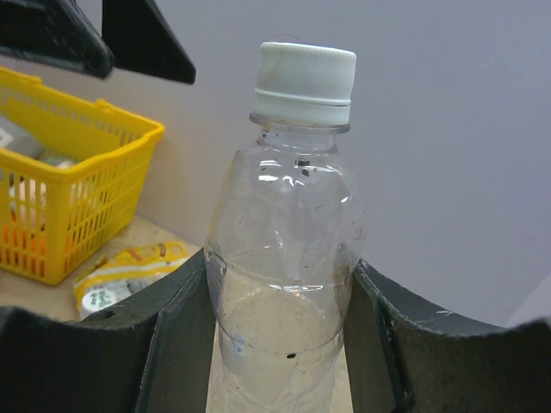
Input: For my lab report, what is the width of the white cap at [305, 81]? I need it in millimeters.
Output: Approximately 29 mm.
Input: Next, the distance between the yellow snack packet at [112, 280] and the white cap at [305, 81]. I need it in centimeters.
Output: It comes to 57.7 cm.
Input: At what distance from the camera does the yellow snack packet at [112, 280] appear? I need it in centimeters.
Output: It's roughly 56.8 cm from the lens.
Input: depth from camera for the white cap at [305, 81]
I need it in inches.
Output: 3.8 in from the camera.
